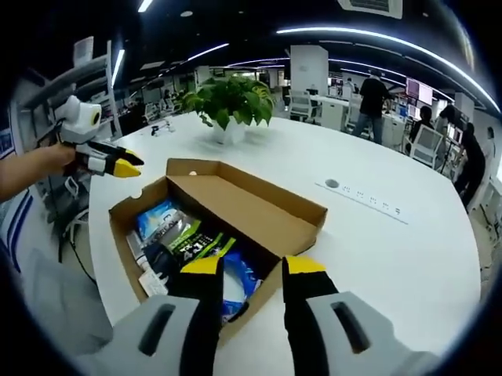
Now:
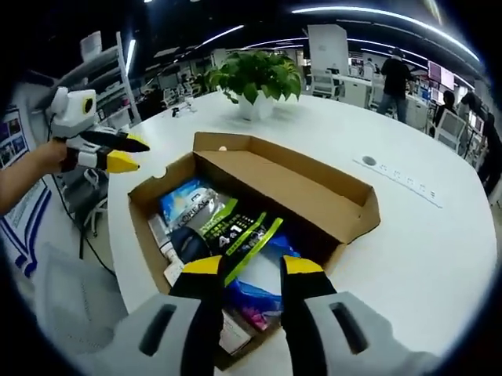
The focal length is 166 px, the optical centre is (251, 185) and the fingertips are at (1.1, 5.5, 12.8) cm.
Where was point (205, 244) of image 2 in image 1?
[172, 257]
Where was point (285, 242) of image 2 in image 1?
[237, 258]
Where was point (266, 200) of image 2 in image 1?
[222, 222]
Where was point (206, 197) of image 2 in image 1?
[176, 217]
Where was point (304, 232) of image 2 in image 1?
[252, 250]
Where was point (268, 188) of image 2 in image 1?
[226, 212]
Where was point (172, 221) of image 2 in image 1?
[146, 237]
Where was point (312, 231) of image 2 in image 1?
[258, 249]
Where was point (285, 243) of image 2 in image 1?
[237, 258]
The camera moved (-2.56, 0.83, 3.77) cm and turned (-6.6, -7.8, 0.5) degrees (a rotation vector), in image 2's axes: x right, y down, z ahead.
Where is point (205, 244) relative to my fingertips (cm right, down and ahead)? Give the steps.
In image 1: (172, 257)
Lens distortion: too large to triangulate
Estimated depth ≈ 18.8 cm
Right of the camera ≈ -5.7 cm
Down from the camera ≈ 7.2 cm
From the fingertips = (right, down, depth) − fingertips = (-5.7, 7.2, 18.8) − (1.1, 5.5, 12.8) = (-6.8, 1.7, 6.0) cm
Between the fingers? no
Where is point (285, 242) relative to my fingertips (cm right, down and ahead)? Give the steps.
In image 1: (237, 258)
Lens distortion: too large to triangulate
Estimated depth ≈ 16.5 cm
Right of the camera ≈ 3.6 cm
Down from the camera ≈ 6.1 cm
From the fingertips = (right, down, depth) − fingertips = (3.6, 6.1, 16.5) − (1.1, 5.5, 12.8) = (2.5, 0.6, 3.7) cm
Between the fingers? no
